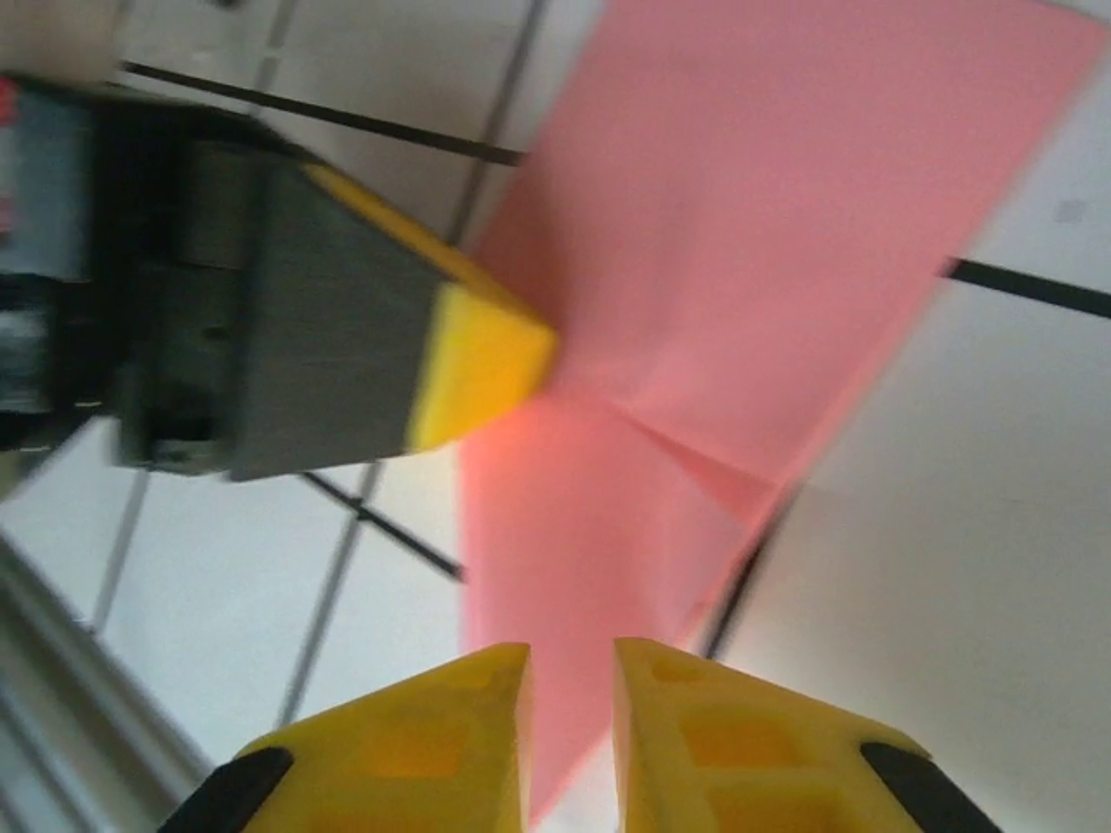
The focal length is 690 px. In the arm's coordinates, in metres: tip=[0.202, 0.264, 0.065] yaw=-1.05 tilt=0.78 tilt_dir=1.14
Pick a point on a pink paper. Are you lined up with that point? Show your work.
Pink paper: pixel (742, 200)
Where the gripper would land if it went straight down: (699, 624)
Gap right in the image ≈ 0.014 m
Gap up in the image ≈ 0.085 m
Image right, in the arm's axes = (cos(yaw), sin(yaw)) = (cos(-1.05), sin(-1.05)) = (0.498, -0.867)
Image up, in the arm's axes = (-sin(yaw), cos(yaw)) = (0.867, 0.498)
Move = gap right × image right + gap up × image up = 0.014 × (0.498, -0.867) + 0.085 × (0.867, 0.498) = (0.081, 0.030) m
Target = tip + move = (0.202, 0.264) + (0.081, 0.030) = (0.283, 0.294) m
Distance to move = √(0.081² + 0.030²) = 0.086 m
Lined up (within 0.02 m)? 0.086 ≥ 0.02, so no
